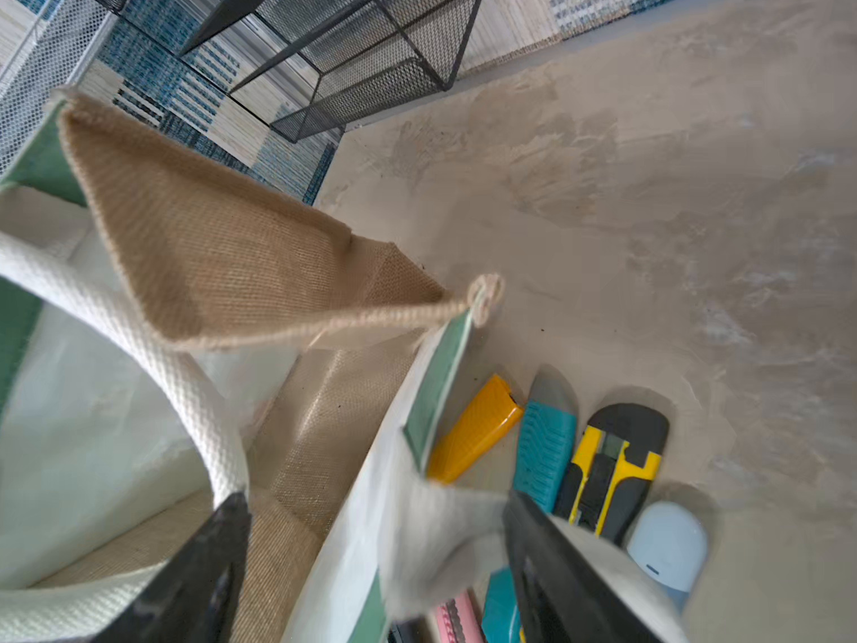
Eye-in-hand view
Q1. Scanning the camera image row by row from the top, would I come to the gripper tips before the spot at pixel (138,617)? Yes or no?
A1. Yes.

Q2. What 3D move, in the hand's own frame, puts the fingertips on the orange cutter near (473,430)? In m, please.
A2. The TCP reaches the orange cutter near (473,430) after a tool-frame translation of 0.072 m right, 0.125 m down and 0.158 m forward.

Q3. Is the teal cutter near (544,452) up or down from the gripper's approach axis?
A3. To aim directly at the teal cutter near (544,452), the end effector must shift, in its own frame, down.

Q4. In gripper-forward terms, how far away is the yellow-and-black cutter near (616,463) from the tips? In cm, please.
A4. Close to 9.4 cm.

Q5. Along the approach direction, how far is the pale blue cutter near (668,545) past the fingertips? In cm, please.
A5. Roughly 5.8 cm ahead of the tips.

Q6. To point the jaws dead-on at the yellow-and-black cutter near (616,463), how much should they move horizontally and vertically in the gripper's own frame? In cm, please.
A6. It's 13.6 cm right and 8.6 cm down in the gripper's frame.

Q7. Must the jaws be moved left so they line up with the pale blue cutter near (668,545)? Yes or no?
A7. No.

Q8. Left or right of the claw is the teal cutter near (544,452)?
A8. For the teal cutter near (544,452), it's right.

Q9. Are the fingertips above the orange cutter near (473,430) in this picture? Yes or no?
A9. No.

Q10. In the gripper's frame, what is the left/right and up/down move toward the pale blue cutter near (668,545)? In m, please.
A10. The sideways and vertical offset from the gripper's axis to the pale blue cutter near (668,545) is 0.145 m right and 0.099 m down.

